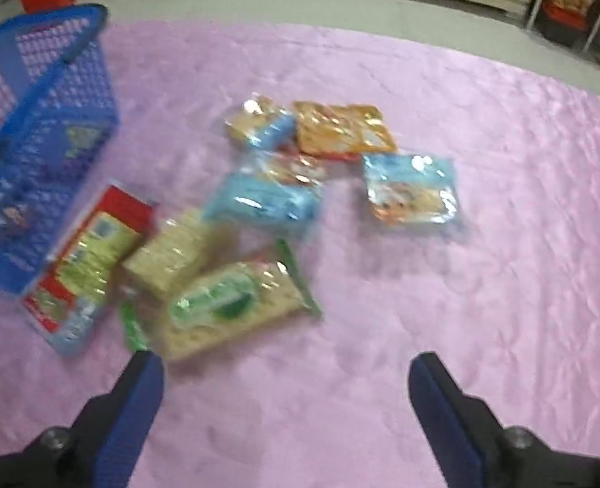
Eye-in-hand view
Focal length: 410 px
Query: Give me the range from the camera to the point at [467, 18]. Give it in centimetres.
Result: About 128.5 centimetres from the camera.
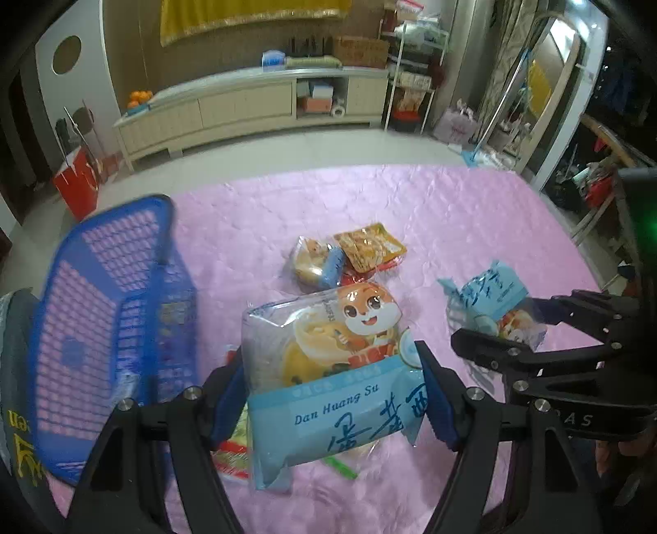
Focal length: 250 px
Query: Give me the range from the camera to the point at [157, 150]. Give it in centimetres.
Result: About 111.6 centimetres from the camera.
